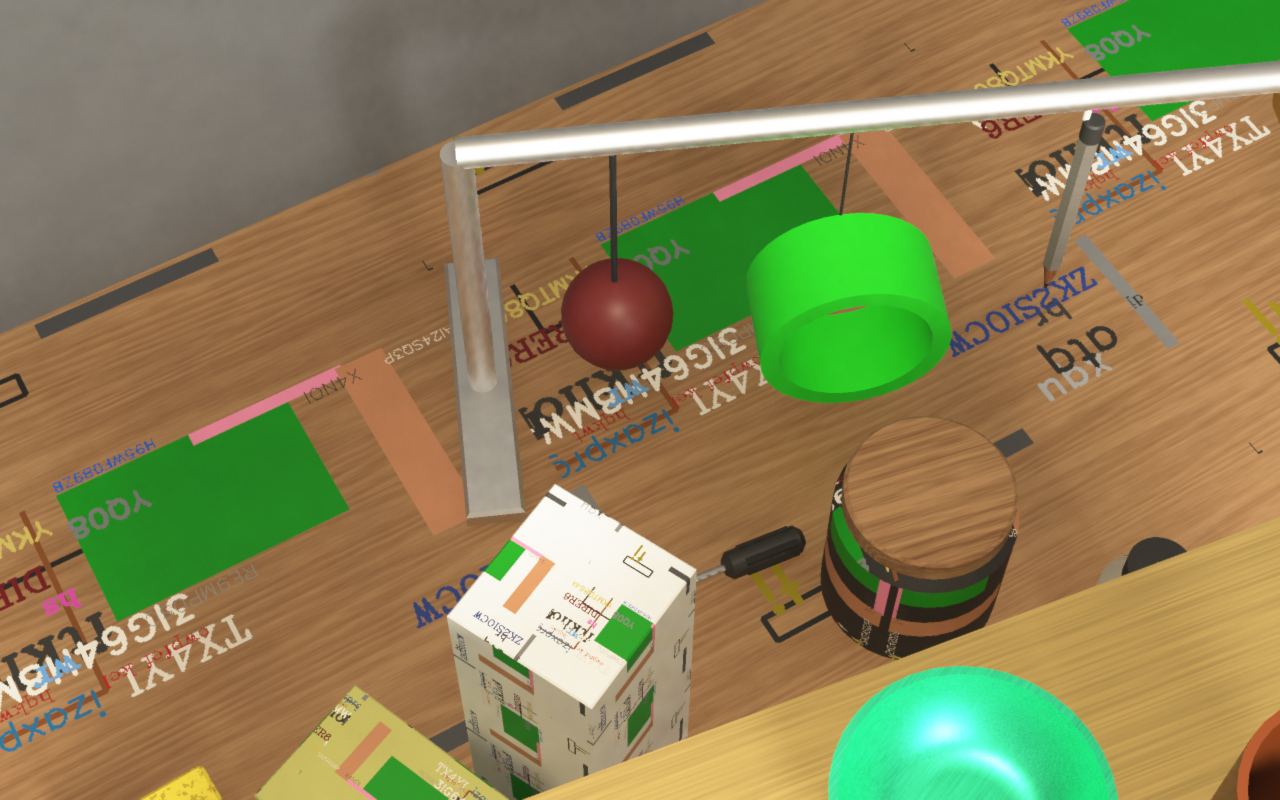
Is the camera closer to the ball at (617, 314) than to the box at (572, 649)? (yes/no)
no

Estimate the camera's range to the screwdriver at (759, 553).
Looks like 99.9 cm.

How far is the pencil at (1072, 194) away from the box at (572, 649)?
Just about 35.8 cm.

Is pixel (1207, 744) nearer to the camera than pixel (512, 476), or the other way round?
Should be pixel (1207, 744).

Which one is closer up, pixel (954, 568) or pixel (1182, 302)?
Looks like pixel (954, 568).

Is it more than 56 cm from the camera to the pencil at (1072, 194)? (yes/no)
yes

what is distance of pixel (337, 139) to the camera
Looks like 110.9 cm.

